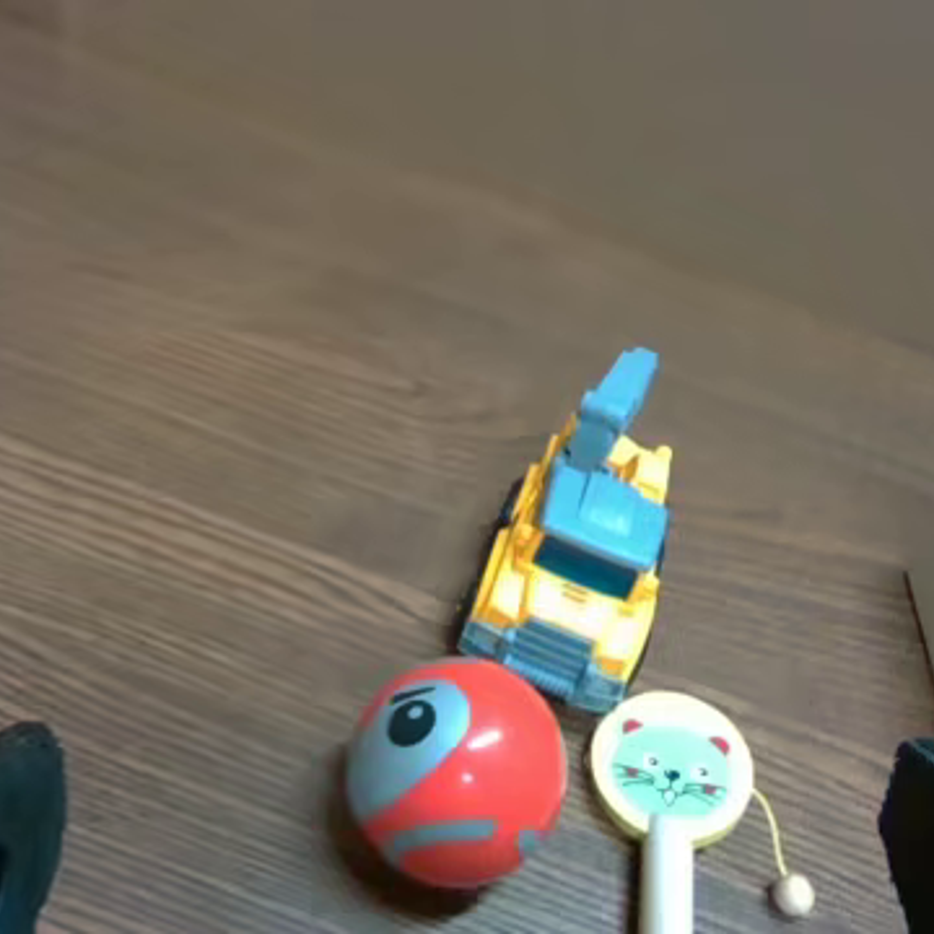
<question>Calculate the end-effector-frame translation, excluding approach, that aligns the gripper with the red ball. Give it in metres.</question>
<answer>It needs 0.005 meters to the left and 0.083 meters down.</answer>
<question>left/right distance from the fingertips to the cat-face rattle near <670, 761>
Give it in metres.</question>
<answer>0.060 meters to the right, approximately.</answer>
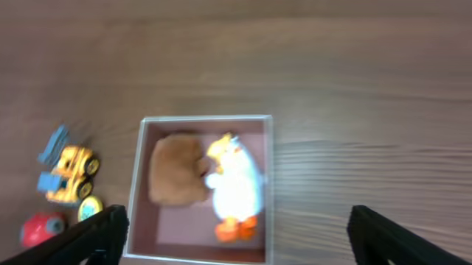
<question>left/right distance from the fingertips to the brown plush near <179, 165>
Give it in metres.</question>
<answer>0.079 meters to the left, approximately.</answer>
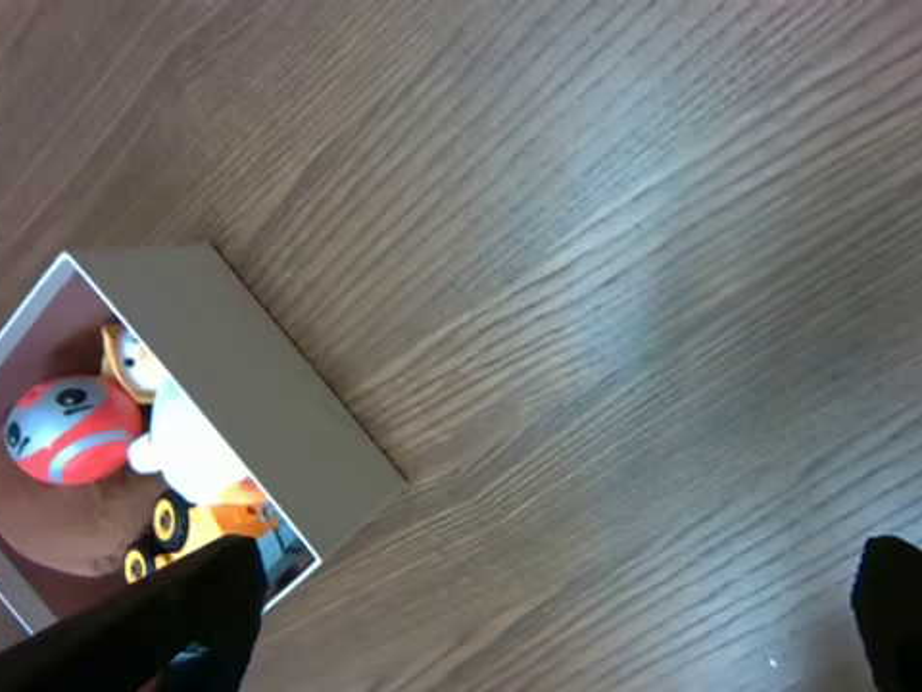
<question>left/right distance from the fingertips to the red ball
Give it in metres.</question>
<answer>0.249 meters to the left, approximately.</answer>
